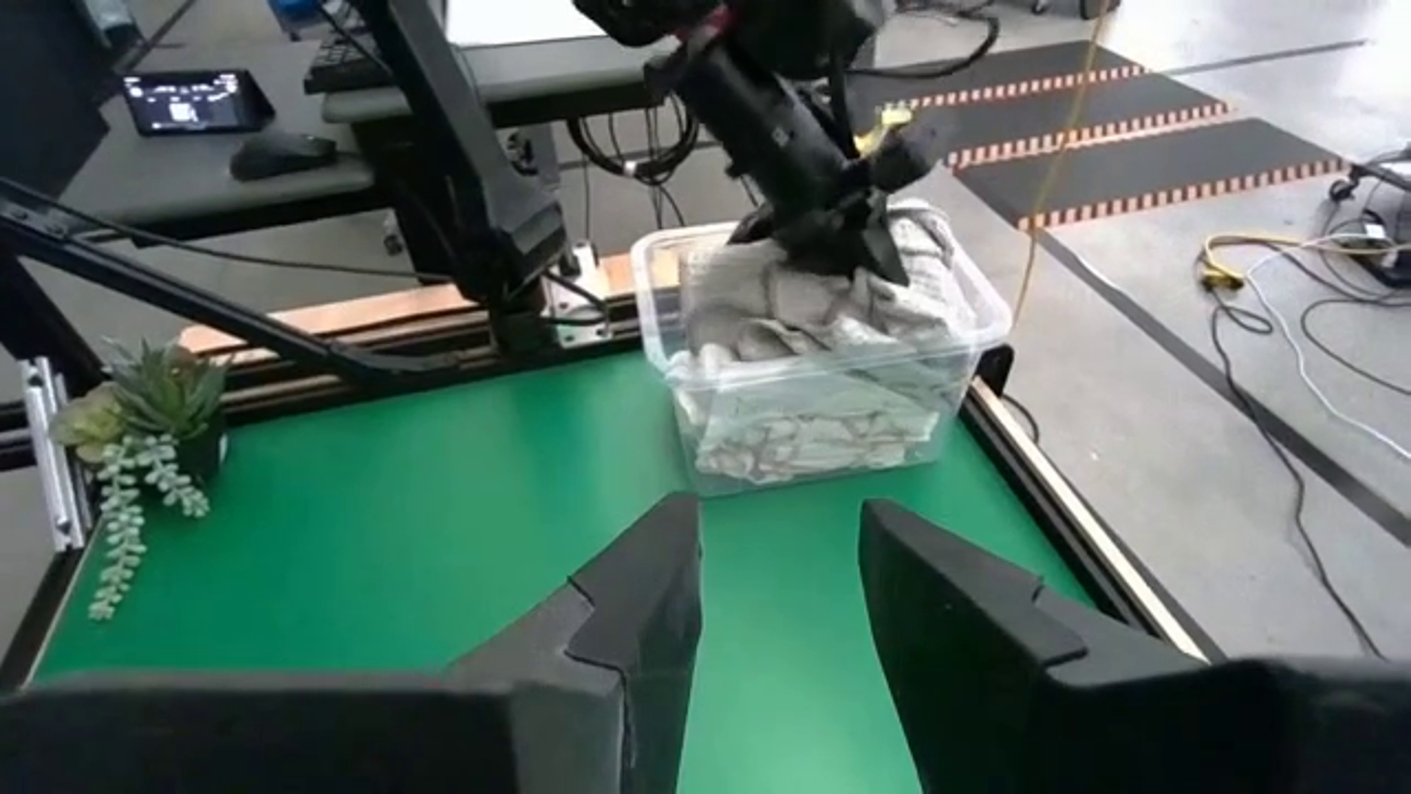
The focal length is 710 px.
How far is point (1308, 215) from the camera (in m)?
2.58
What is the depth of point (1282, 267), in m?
2.34
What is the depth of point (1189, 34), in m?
3.94
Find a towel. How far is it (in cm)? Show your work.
Pixel: (821, 373)
Opposite edges: (675, 389), (975, 315)
Span in pixels = √((975 − 675)² + (389 − 315)²) = 309 px
Actual span ≈ 22.4 cm
Distance from the camera = focal length × actual span ÷ span in pixels = 710 × 22.4 ÷ 309 = 51.5 cm
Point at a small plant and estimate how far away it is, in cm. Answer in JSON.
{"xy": [144, 417], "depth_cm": 54.4}
